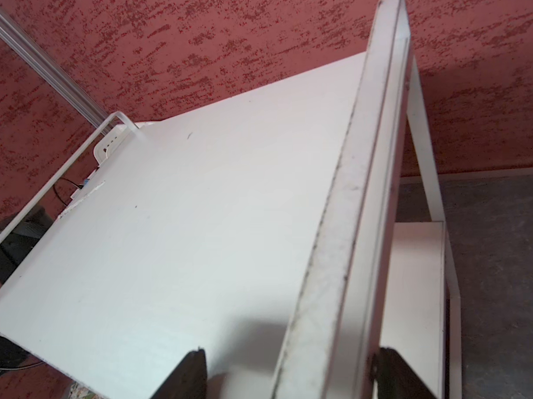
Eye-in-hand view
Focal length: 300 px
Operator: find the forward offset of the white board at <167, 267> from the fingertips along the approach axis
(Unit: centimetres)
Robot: 4.9
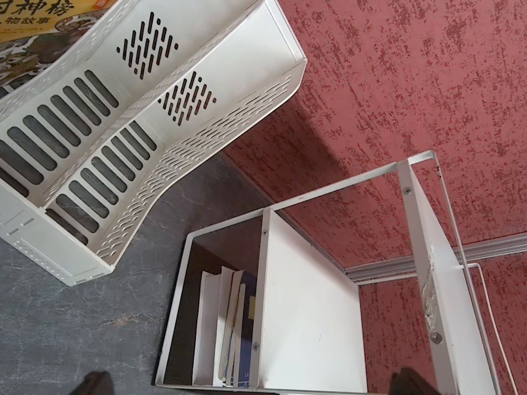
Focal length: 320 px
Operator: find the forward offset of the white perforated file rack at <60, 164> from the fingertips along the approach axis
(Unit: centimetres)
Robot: 30.2
